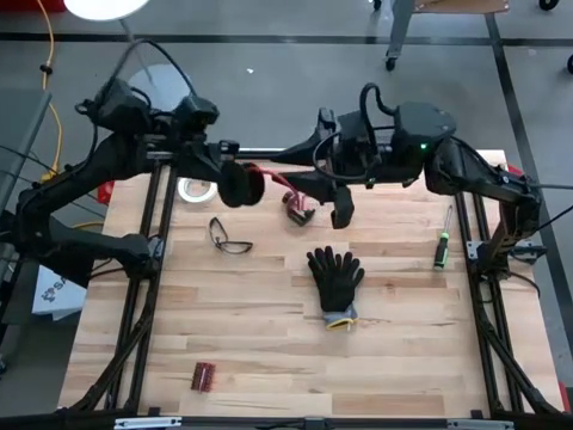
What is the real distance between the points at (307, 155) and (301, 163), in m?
0.016
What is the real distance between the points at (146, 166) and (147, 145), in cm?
4.9
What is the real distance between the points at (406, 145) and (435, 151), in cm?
5.7
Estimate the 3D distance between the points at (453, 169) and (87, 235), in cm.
73.1
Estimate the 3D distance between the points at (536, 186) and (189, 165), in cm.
55.7
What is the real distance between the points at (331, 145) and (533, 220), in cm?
38.4
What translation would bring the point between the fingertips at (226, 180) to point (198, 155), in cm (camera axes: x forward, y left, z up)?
0.1, 4.2, 3.8
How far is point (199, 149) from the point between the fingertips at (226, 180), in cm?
6.4
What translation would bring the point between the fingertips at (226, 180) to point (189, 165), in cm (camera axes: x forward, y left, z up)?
1.5, 6.0, 2.5
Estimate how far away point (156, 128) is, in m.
0.607
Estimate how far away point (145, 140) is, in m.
0.517
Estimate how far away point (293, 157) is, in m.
0.536
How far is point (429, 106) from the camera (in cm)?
46.8
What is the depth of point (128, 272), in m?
0.936
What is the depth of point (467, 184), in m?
0.543
